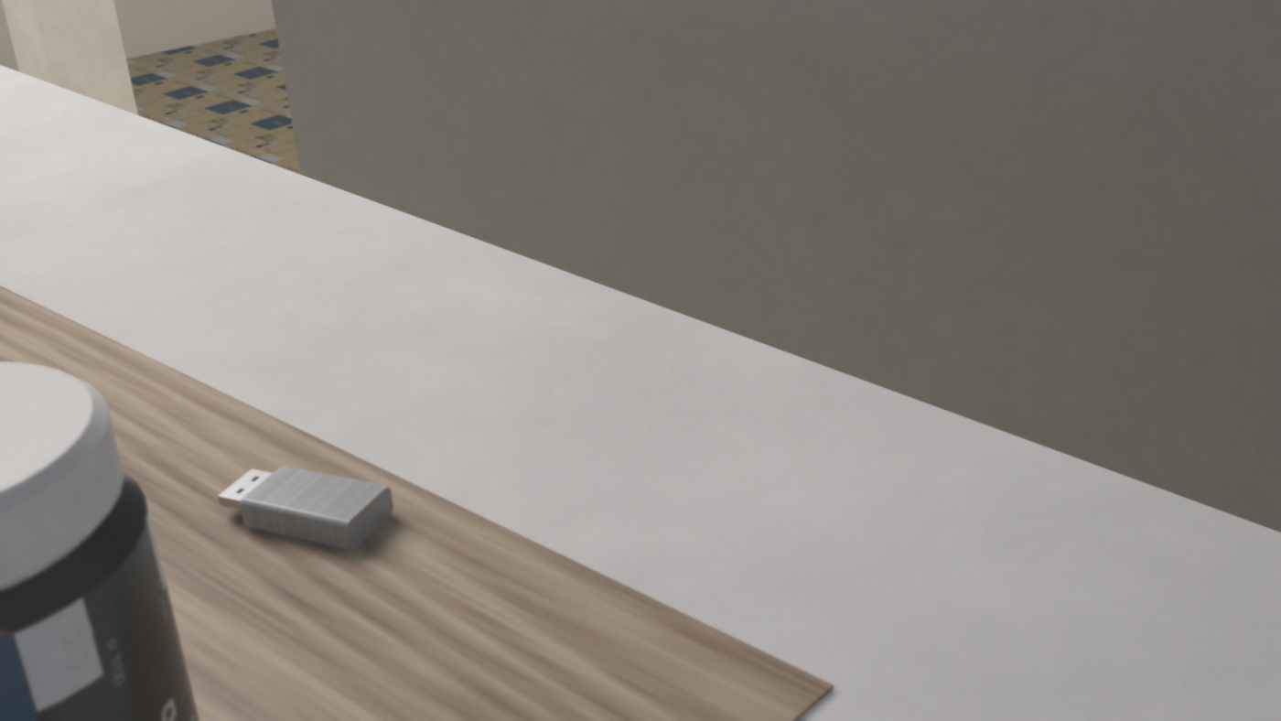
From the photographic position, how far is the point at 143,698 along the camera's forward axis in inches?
9.70

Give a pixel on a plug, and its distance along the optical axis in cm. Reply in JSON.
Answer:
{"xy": [309, 505], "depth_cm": 38.2}

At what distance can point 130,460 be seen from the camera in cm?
42.5

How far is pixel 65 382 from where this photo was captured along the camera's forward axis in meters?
0.250

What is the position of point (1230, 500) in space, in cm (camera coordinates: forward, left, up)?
(64.4, -24.5, -5.8)

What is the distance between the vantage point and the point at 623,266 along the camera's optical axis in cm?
87.5

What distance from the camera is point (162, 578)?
10.07 inches

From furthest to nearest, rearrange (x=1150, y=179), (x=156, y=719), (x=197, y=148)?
(x=197, y=148)
(x=1150, y=179)
(x=156, y=719)

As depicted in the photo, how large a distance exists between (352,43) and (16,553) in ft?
2.647

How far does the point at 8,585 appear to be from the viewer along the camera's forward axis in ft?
0.736

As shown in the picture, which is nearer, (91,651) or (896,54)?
(91,651)

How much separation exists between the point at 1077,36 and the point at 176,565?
1.359 feet

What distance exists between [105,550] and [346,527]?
0.450ft

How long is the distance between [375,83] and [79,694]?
2.597 ft

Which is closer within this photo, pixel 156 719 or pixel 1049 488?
pixel 156 719

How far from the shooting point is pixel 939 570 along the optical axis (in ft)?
1.173

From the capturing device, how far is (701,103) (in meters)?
0.783

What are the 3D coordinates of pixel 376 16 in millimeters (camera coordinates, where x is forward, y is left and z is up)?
(960, 163, 213)
